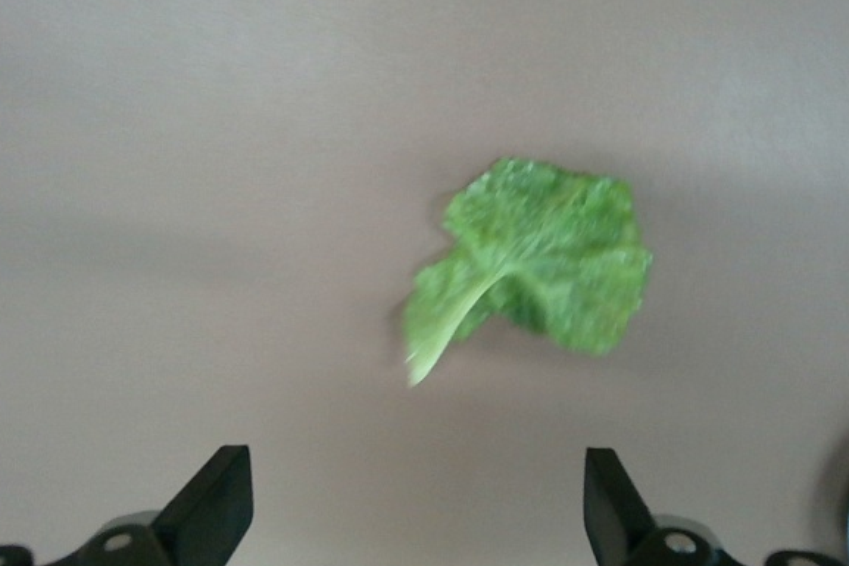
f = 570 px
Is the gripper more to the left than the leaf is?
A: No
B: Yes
B: Yes
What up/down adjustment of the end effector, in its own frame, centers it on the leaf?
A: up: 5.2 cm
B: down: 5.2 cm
A: up: 5.2 cm
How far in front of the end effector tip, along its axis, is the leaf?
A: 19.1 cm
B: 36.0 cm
A: 19.1 cm
